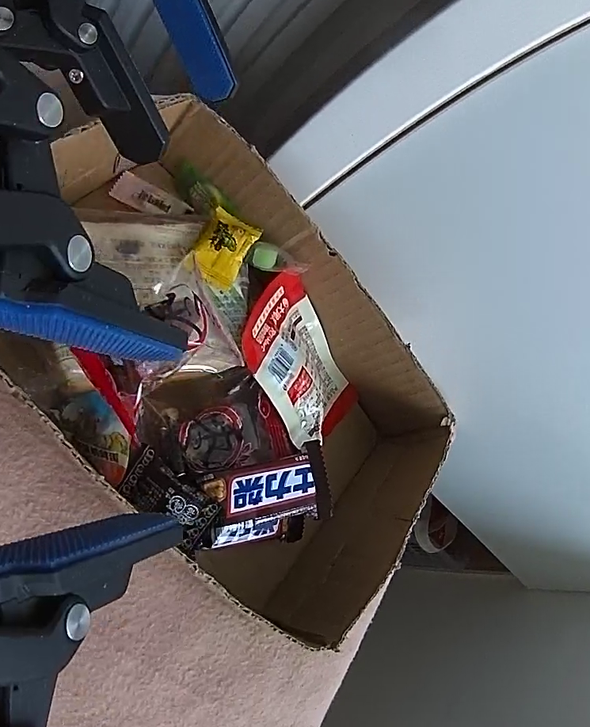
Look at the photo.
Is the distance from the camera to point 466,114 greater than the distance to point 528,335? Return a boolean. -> False
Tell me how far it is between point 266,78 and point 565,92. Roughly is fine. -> Around 28 centimeters
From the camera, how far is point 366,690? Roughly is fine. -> Around 66 centimeters
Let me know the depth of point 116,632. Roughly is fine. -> Around 20 centimeters
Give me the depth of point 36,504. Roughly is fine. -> Around 19 centimeters
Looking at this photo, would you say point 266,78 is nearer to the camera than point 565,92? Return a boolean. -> False
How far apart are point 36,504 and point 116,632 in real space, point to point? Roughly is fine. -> Around 7 centimeters
